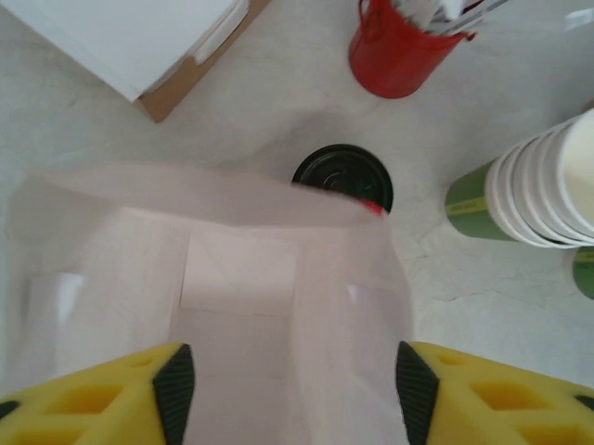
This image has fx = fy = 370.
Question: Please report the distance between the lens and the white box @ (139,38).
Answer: About 31.1 centimeters.

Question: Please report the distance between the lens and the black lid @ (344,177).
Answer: About 33.3 centimeters.

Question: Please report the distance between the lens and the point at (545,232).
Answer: About 25.2 centimeters.

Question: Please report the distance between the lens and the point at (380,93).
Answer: About 38.7 centimeters.

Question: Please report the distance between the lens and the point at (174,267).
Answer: About 34.9 centimeters.

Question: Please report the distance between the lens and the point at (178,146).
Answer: About 36.9 centimeters.

